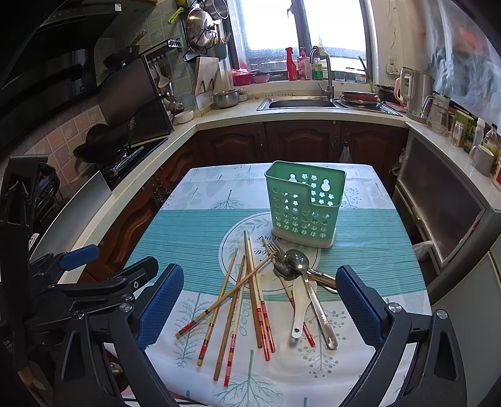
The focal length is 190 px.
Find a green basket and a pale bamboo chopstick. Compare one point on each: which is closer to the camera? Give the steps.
Green basket: at (305, 205), depth ~ 30.2 cm
Pale bamboo chopstick: at (232, 262), depth ~ 35.6 cm
Depths: 30.2 < 35.6
Answer: green basket
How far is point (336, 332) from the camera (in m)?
0.233
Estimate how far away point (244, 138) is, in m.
0.878
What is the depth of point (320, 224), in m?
0.316
